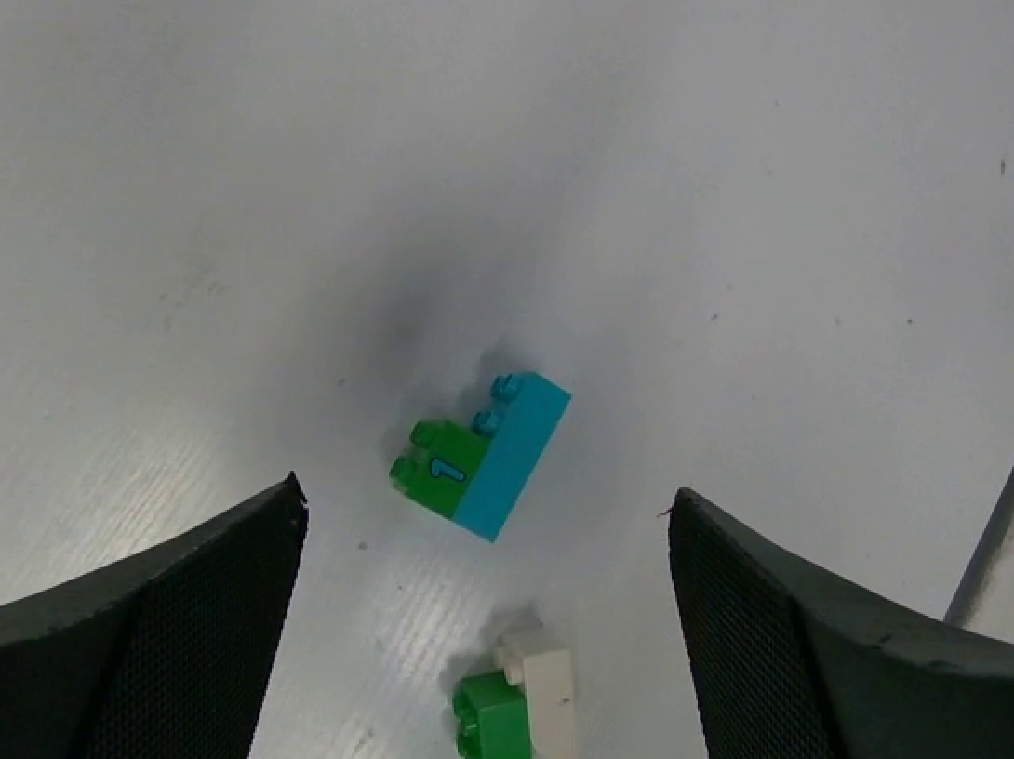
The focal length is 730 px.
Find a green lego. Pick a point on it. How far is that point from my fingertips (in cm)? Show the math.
Where the fingertips would meet: at (482, 500), depth ≈ 14.9 cm
Green lego: at (486, 705), depth ≈ 27.3 cm
Forward = object depth - fingertip depth = 27.3 - 14.9 = 12.4 cm
Right of the fingertips ≈ -0.3 cm
Down from the fingertips ≈ 9.2 cm
Distance = √(forward² + right² + down²) = √(12.4² + (-0.3)² + 9.2²) = 15.4 cm
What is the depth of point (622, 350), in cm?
31.8
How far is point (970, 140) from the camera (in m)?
0.38
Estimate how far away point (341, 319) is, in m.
0.28
